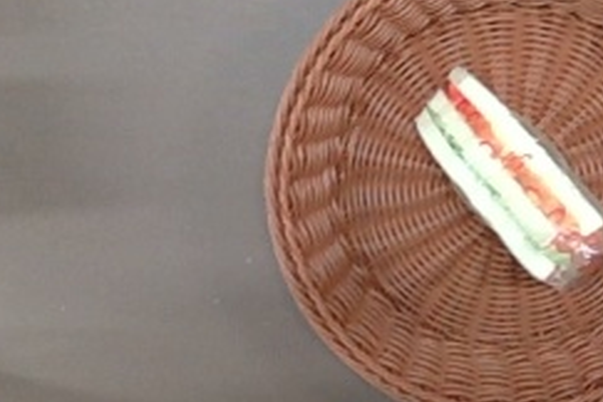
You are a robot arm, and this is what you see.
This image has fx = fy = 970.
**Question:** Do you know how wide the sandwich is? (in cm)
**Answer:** 5.2 centimeters.

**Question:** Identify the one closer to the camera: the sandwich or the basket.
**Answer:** The sandwich.

